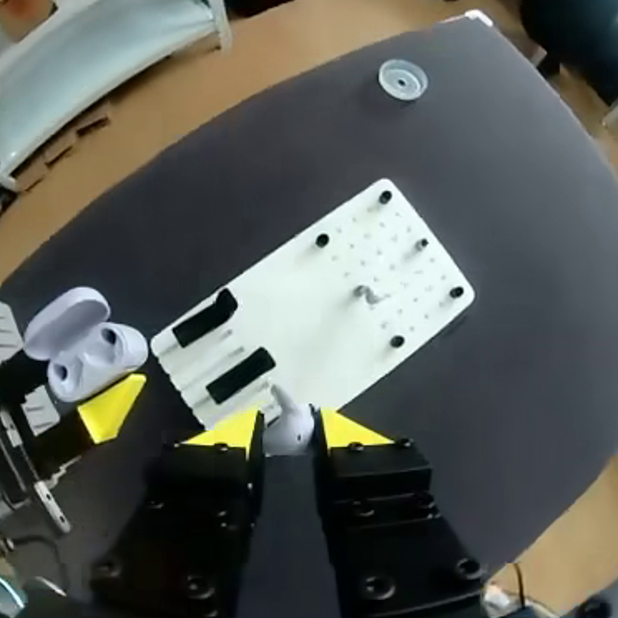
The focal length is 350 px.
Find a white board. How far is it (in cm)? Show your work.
Position in the image: (338, 289)
Edges: (267, 257), (361, 392)
Size in the image = sqrt((361 - 267)^2 + (392 - 257)^2) = 165 px
True size ≈ 15.7 cm
Depth = focal length * true size / size in the image = 350 * 15.7 / 165 = 33.3 cm
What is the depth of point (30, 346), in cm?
12.4
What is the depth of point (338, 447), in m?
0.088
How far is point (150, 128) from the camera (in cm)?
119.6
